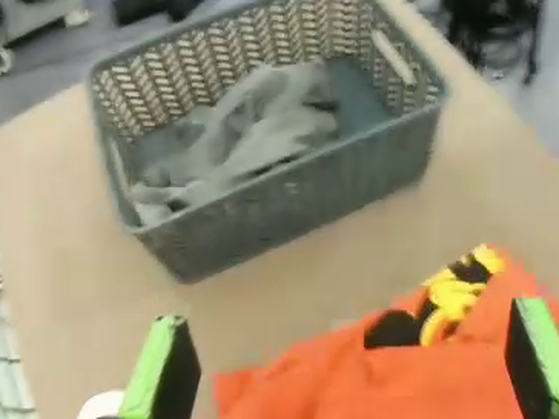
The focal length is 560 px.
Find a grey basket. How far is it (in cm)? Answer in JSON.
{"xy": [327, 17], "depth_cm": 61.3}
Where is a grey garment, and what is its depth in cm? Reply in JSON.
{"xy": [274, 117], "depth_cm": 52.1}
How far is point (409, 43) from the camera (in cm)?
51.5
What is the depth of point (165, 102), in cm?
59.3
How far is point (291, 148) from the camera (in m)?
0.506
